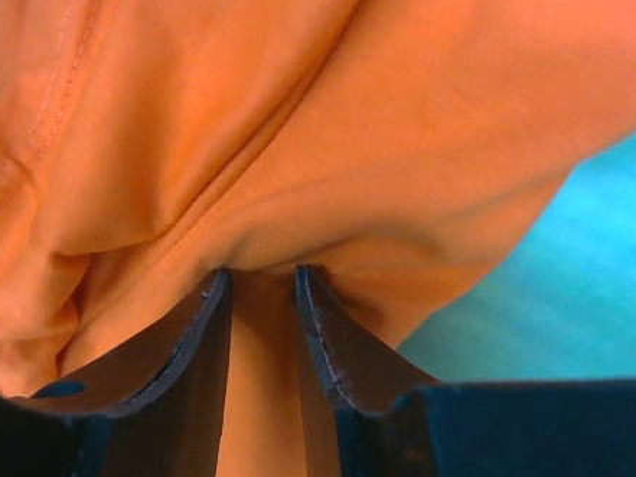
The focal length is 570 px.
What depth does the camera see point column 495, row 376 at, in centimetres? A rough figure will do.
15cm
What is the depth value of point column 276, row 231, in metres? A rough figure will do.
0.14m
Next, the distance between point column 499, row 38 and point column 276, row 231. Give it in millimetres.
68mm
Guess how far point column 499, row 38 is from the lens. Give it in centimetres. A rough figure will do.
13cm
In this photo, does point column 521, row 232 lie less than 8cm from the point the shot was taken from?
no
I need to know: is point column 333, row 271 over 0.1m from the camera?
yes
